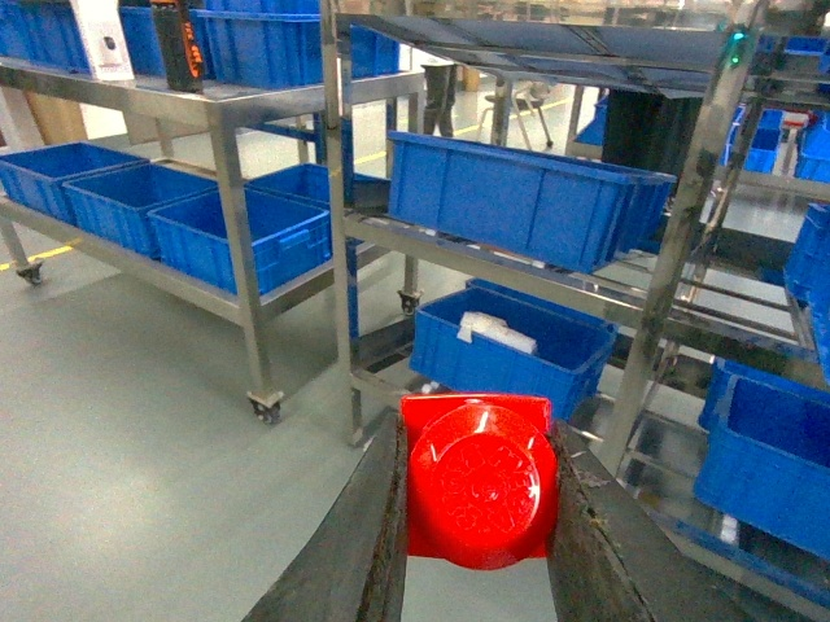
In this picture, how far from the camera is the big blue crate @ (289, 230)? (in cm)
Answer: 142.5 centimetres
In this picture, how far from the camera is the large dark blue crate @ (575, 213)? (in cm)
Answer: 89.4 centimetres
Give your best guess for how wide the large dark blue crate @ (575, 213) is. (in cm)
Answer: 17.6 centimetres
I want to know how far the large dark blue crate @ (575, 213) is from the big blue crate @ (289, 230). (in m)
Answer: 0.821 metres
